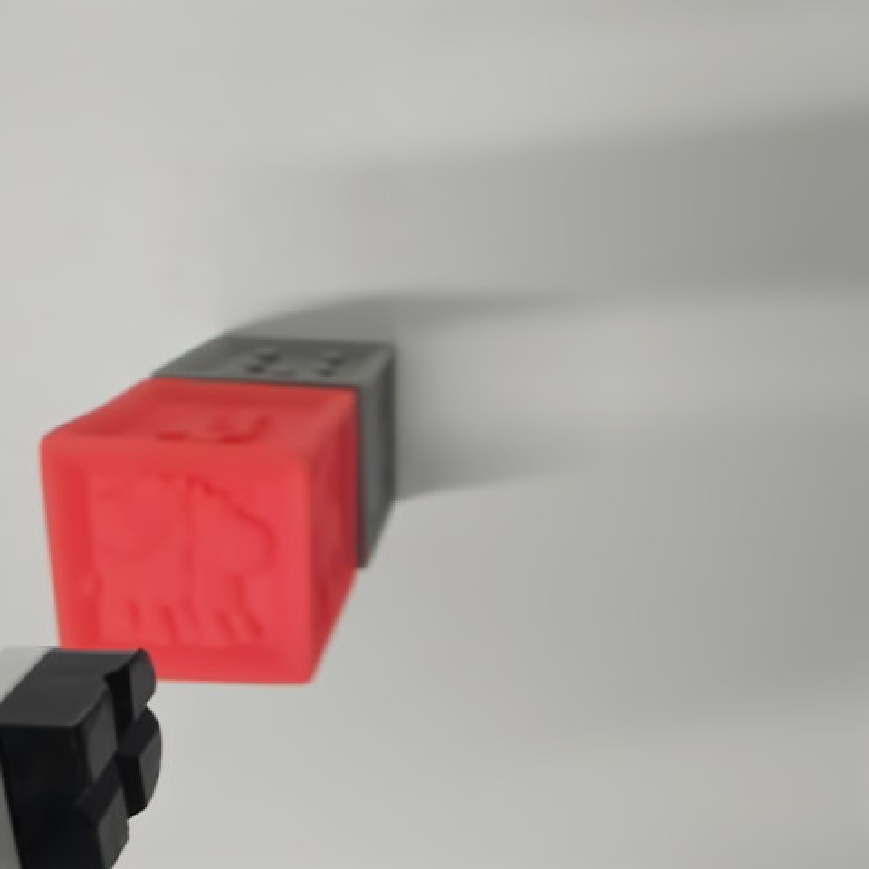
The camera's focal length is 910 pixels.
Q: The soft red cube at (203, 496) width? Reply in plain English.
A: The width across the soft red cube at (203, 496) works out to 0.072 meters.
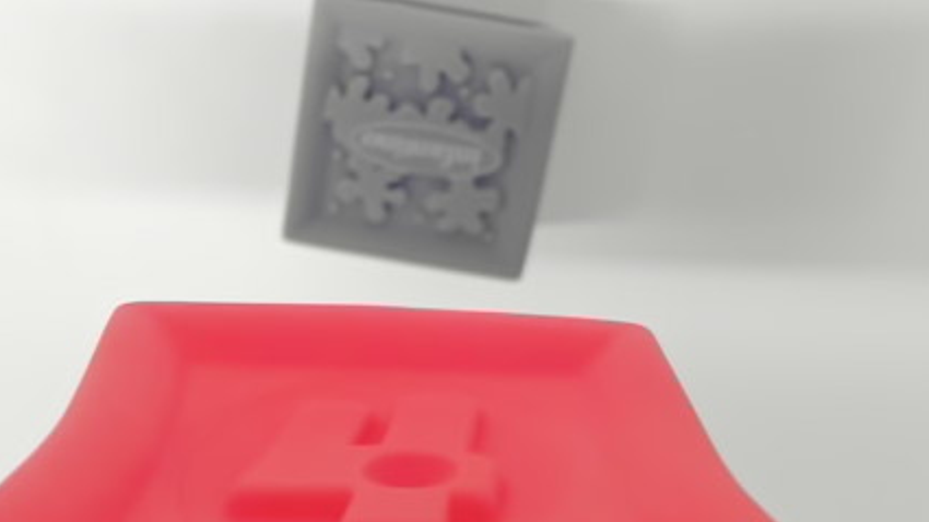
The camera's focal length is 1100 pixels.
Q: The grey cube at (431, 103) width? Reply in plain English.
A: The width across the grey cube at (431, 103) works out to 0.054 meters.
